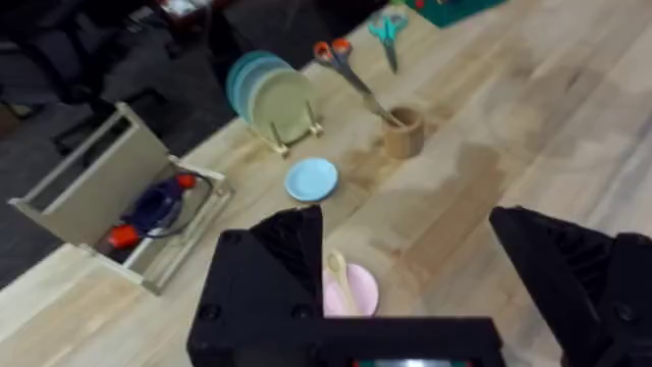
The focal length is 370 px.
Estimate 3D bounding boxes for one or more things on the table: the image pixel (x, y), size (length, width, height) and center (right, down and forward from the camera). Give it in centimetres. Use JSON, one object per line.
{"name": "wooden cup", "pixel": [406, 141], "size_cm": [5.6, 5.5, 5.6], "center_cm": [11.6, -7.2, 54.8]}

